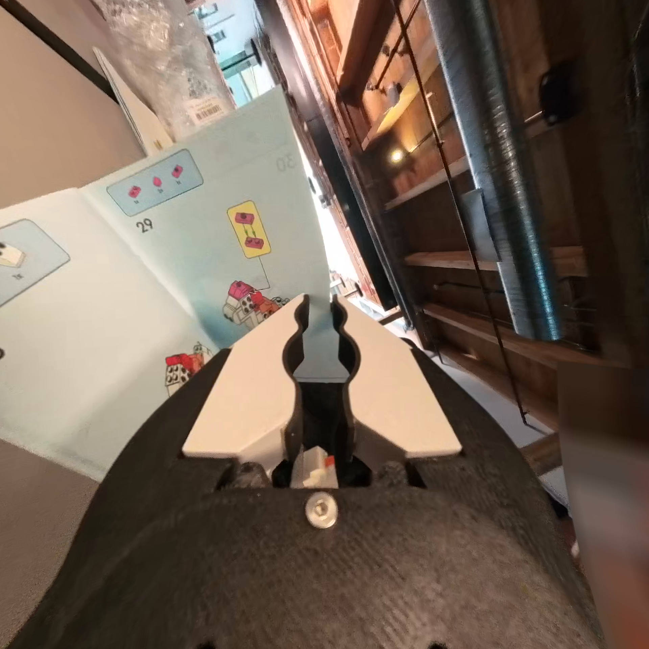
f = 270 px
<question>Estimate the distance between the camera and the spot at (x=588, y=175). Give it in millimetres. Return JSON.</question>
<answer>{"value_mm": 1823}</answer>
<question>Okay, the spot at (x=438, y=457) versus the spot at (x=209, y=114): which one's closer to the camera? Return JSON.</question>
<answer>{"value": "spot at (x=438, y=457)"}</answer>
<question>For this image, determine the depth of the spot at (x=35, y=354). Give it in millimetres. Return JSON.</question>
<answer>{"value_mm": 89}</answer>
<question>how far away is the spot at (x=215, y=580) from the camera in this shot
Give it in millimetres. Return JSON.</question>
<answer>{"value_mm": 42}</answer>
